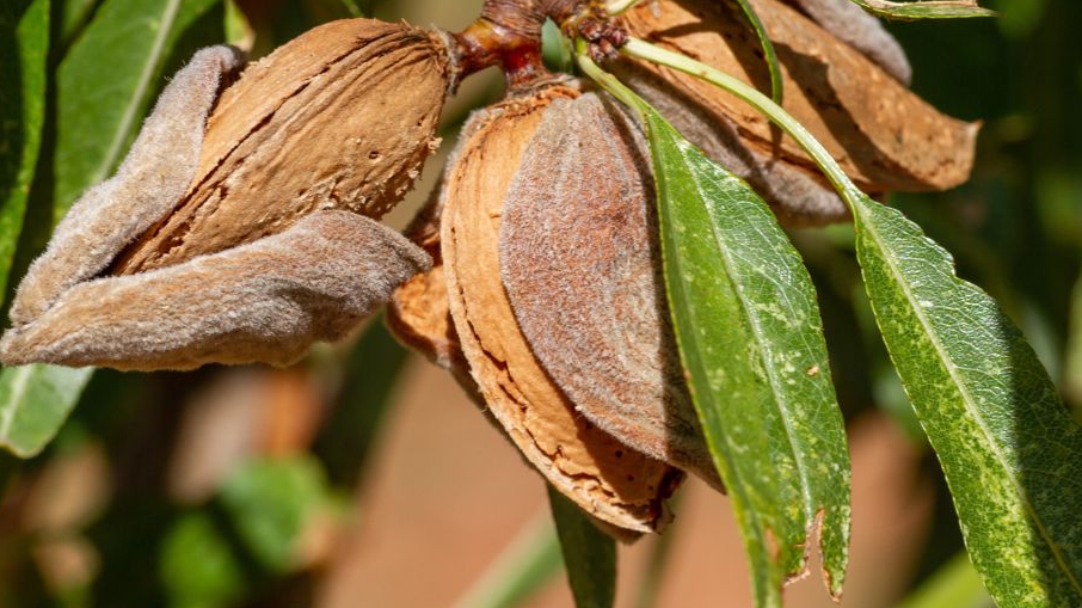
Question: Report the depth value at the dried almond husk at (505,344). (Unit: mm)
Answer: approx. 200 mm

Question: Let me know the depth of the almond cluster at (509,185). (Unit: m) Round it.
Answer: approx. 0.20 m

